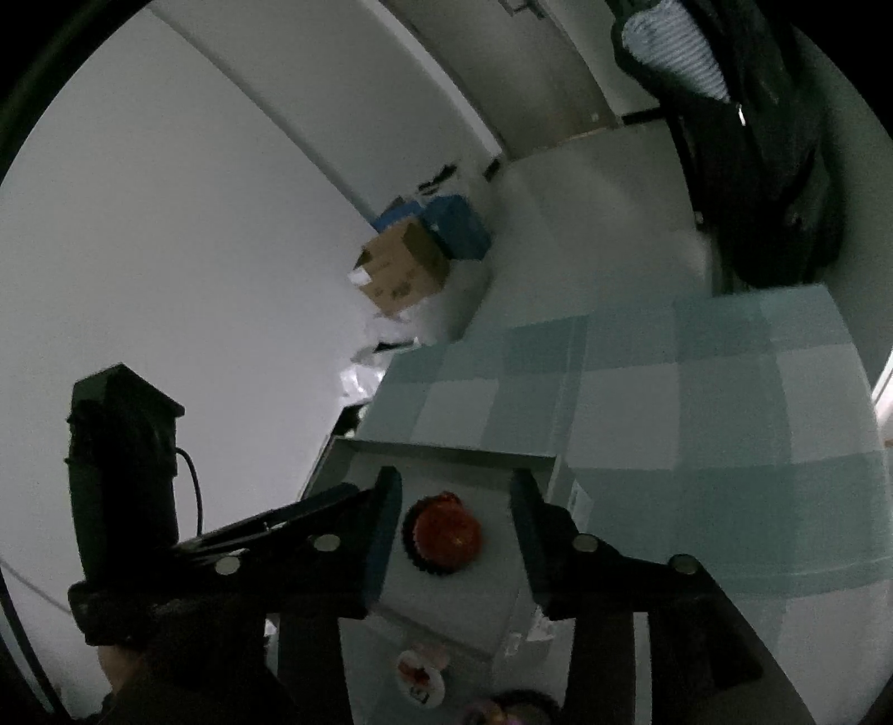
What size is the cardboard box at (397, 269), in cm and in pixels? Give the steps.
Actual size ≈ 29.2 cm
Edge pixels: (365, 293), (436, 243)
Apparent size = √((436 - 365)² + (293 - 243)²) = 87 px
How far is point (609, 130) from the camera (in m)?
1.569
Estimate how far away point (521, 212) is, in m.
1.431
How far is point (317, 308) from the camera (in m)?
1.057
